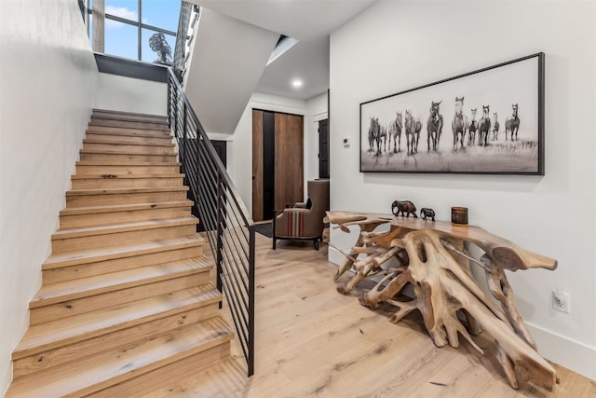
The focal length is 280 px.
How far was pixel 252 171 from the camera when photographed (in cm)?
591

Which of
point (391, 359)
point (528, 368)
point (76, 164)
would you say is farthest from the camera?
point (76, 164)

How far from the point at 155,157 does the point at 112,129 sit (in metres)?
0.80

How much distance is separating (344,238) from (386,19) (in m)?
2.29

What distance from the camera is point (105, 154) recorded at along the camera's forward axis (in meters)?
2.84

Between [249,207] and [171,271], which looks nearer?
[171,271]

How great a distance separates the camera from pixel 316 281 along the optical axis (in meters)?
2.85

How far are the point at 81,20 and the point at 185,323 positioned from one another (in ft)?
10.4

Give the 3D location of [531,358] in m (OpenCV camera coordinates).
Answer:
(1.14, 0.78, 1.35)

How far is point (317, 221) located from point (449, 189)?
1.93m

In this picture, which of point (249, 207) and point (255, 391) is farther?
point (249, 207)

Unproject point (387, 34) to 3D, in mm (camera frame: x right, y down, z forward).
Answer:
(857, -1562, 2629)

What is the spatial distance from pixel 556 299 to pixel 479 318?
525 millimetres

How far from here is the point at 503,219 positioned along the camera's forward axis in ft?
6.14

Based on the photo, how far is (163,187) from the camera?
255 cm

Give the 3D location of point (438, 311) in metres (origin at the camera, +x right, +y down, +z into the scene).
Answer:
(0.89, 0.71, 1.75)

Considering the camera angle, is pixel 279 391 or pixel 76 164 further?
pixel 76 164

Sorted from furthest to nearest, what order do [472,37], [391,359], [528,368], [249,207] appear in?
[249,207], [472,37], [391,359], [528,368]

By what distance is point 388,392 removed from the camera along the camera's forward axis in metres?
1.42

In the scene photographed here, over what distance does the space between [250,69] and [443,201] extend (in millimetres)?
3259

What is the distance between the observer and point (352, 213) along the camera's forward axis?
8.45 ft

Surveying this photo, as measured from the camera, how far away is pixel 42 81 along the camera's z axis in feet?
5.48

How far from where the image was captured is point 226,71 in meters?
4.02
